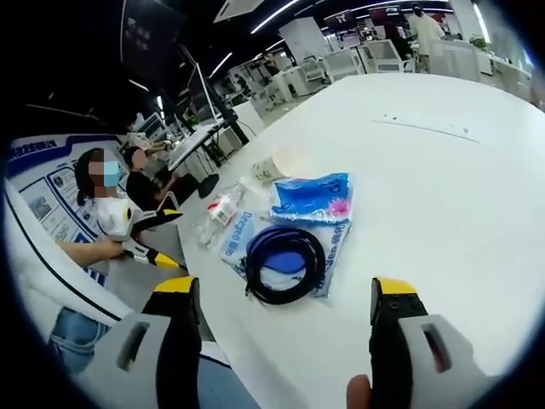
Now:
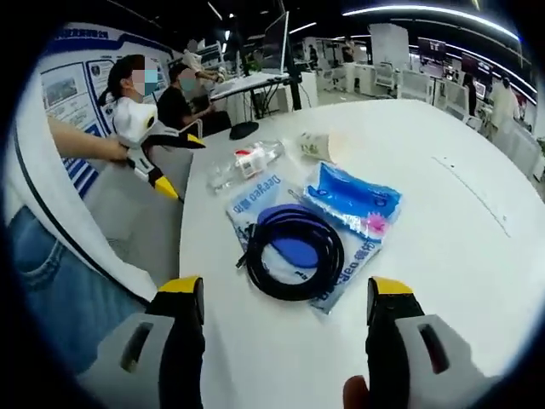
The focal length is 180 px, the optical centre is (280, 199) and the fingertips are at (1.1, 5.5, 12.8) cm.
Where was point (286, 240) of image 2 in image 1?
[274, 257]
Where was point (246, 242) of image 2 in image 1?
[245, 274]
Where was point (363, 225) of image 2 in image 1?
[328, 214]
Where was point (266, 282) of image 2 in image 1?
[272, 296]
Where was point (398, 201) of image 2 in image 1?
[348, 179]
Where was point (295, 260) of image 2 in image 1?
[286, 269]
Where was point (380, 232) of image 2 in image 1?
[345, 212]
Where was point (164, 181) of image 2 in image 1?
[162, 257]
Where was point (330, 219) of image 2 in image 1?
[300, 223]
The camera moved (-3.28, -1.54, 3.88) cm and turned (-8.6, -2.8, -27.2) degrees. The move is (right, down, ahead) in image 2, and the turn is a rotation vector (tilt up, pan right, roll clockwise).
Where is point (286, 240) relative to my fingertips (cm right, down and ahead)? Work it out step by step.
In image 1: (274, 257)
Lens distortion: too large to triangulate
Depth by eye ≈ 22.0 cm
Right of the camera = (x - centre x) · depth / focal length = (286 - 280) · 22.0 / 180 = 0.7 cm
Down from the camera = (y - centre y) · depth / focal length = (240 - 199) · 22.0 / 180 = 5.0 cm
Offset = (right, down, depth) - fingertips = (0.7, 5.0, 22.0) - (1.1, 5.5, 12.8) = (-0.4, -0.5, 9.2) cm
Between the fingers? no
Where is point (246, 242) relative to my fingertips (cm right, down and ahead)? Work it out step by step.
In image 1: (245, 274)
Lens distortion: too large to triangulate
Depth by eye ≈ 23.3 cm
Right of the camera ≈ -4.6 cm
Down from the camera ≈ 5.7 cm
Offset = (right, down, depth) - fingertips = (-4.6, 5.7, 23.3) - (1.1, 5.5, 12.8) = (-5.7, 0.2, 10.5) cm
Between the fingers? no
